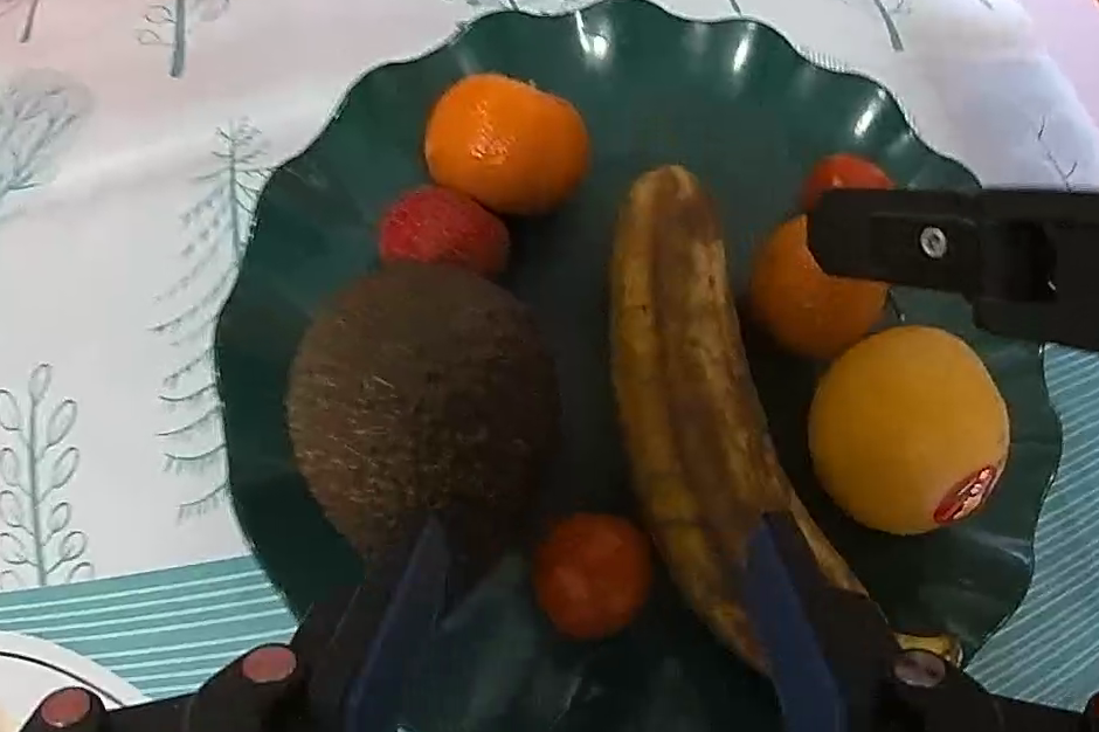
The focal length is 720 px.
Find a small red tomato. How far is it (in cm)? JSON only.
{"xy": [593, 575], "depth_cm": 15.7}
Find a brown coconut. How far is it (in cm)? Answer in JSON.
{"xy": [421, 409], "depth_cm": 13.9}
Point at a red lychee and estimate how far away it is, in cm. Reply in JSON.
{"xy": [444, 240], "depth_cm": 18.0}
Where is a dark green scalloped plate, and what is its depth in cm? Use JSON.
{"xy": [672, 59], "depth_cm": 23.0}
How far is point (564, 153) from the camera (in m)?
0.190
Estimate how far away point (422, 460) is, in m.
0.138
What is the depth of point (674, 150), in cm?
22.5
